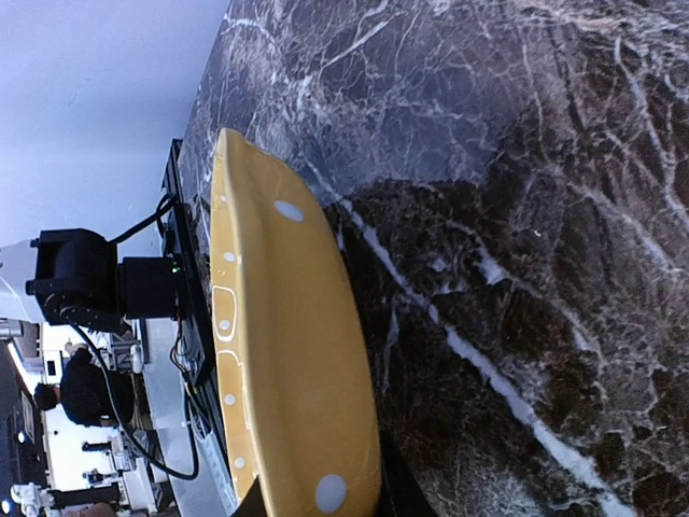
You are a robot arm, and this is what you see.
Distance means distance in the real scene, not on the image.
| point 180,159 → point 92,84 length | 147 mm |
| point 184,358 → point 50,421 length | 3321 mm |
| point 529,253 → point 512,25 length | 68 mm |
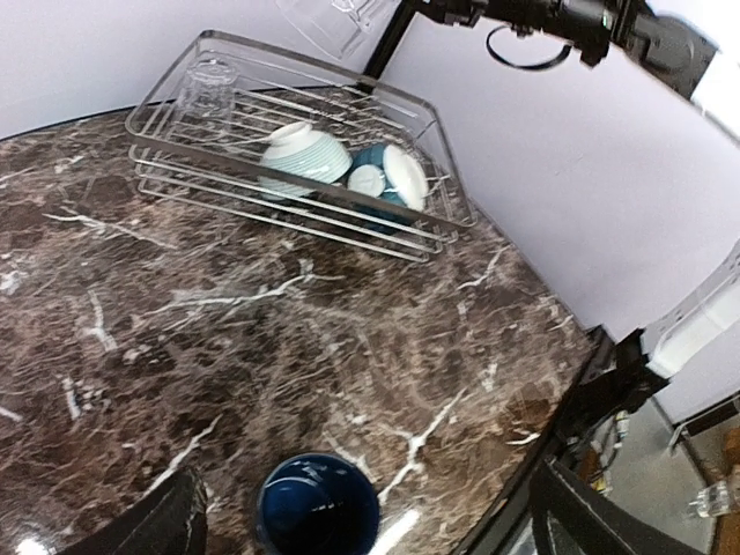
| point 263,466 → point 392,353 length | 192 mm |
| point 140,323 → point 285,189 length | 202 mm |
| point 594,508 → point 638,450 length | 661 mm |
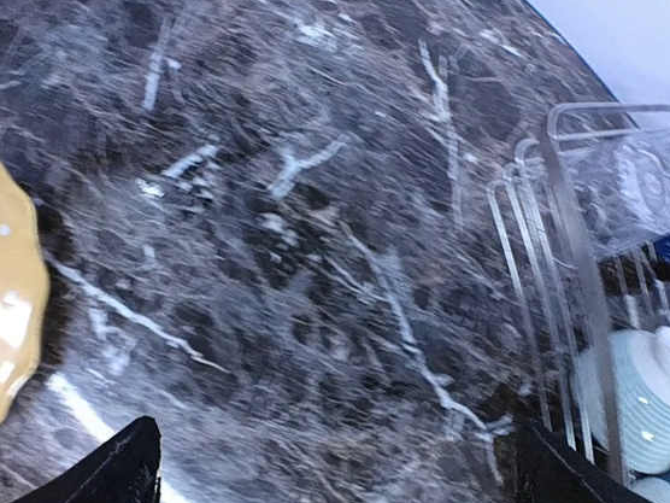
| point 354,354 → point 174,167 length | 170 mm |
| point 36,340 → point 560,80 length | 489 mm |
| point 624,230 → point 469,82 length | 183 mm |
